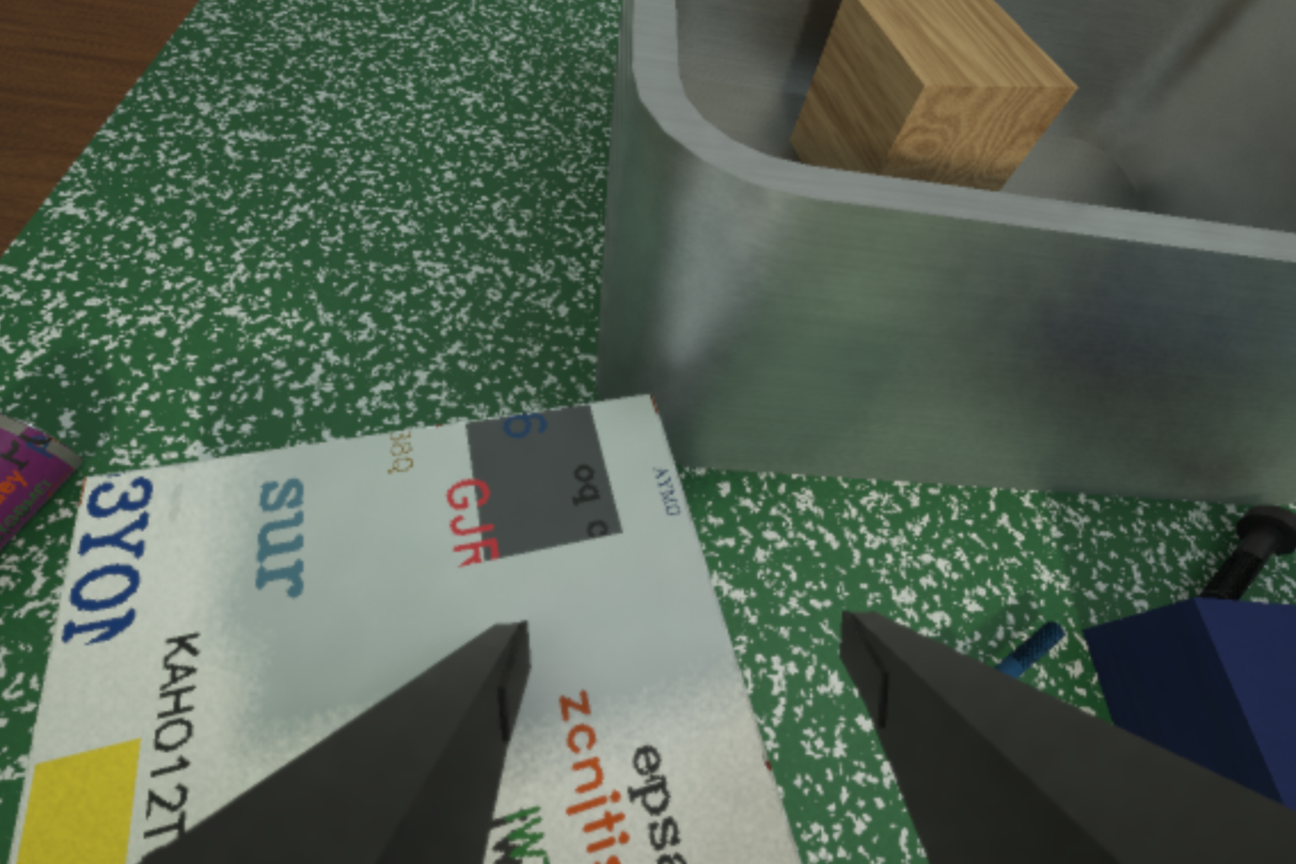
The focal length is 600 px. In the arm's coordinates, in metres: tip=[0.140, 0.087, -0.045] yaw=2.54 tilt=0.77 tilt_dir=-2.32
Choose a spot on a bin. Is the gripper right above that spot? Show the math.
Bin: at (998, 288)
Where the gripper would land if it went straight down: (678, 647)
Offset right in the picture ≈ 0.043 m
Offset up in the picture ≈ 0.043 m
Picture right, in the arm's axes = (cos(yaw), sin(yaw)) = (cos(2.54), sin(2.54)) = (-0.824, 0.566)
Picture up, in the arm's axes = (-sin(yaw), cos(yaw)) = (-0.566, -0.824)
Move = offset right × picture right + offset up × picture up = 0.043 × (-0.824, 0.566) + 0.043 × (-0.566, -0.824) = (-0.060, -0.011) m
Goal = tip + move = (0.140, 0.087) + (-0.060, -0.011) = (0.080, 0.076) m
Distance to move = √((-0.060)² + (-0.011)²) = 0.061 m
Lined up (within 0.02 m)? 0.061 ≥ 0.02, so no
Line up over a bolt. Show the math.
Bolt: at (1256, 548)
Where the gripper would land if it went straight down: (678, 647)
Offset right in the picture ≈ 0.141 m
Offset up in the picture ≈ 0.025 m
Picture right, in the arm's axes = (cos(yaw), sin(yaw)) = (cos(2.54), sin(2.54)) = (-0.824, 0.566)
Picture up, in the arm's axes = (-sin(yaw), cos(yaw)) = (-0.566, -0.824)
Move = offset right × picture right + offset up × picture up = 0.141 × (-0.824, 0.566) + 0.025 × (-0.566, -0.824) = (-0.130, 0.059) m
Goal = tip + move = (0.140, 0.087) + (-0.130, 0.059) = (0.010, 0.146) m
Distance to move = √((-0.130)² + 0.059²) = 0.143 m
Lined up to begin with (within 0.02 m)? 0.143 ≥ 0.02, so no
